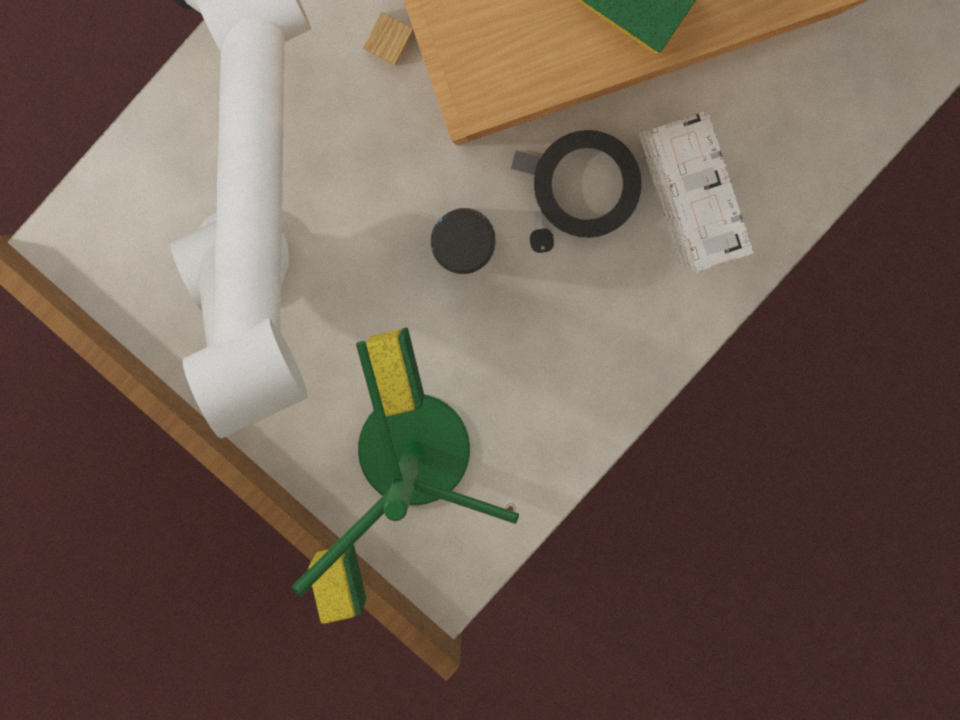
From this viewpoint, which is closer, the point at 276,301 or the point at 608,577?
the point at 276,301

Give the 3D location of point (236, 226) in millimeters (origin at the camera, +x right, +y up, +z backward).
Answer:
(-222, 122, -2144)

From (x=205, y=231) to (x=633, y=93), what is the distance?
488mm

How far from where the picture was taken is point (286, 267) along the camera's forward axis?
2.481 m

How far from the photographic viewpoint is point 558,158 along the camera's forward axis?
2478 mm

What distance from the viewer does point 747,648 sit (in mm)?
3287

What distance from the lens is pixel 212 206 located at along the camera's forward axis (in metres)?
2.509

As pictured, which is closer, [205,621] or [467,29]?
[467,29]

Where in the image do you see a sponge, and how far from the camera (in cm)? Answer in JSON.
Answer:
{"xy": [340, 588], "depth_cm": 227.3}

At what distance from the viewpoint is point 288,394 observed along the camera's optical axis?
2.090 meters

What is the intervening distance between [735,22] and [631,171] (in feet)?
1.124

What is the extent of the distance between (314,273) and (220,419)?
45.4cm

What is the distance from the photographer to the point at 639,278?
251.1 cm

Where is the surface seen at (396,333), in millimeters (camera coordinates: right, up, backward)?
(-79, 25, -2216)

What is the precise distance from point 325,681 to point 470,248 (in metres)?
1.096

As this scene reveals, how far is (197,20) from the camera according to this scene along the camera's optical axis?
3.225 meters

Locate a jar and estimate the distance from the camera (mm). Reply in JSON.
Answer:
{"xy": [463, 241], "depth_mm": 2378}

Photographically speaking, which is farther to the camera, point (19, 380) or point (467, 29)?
point (19, 380)

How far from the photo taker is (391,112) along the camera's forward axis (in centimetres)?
249.9
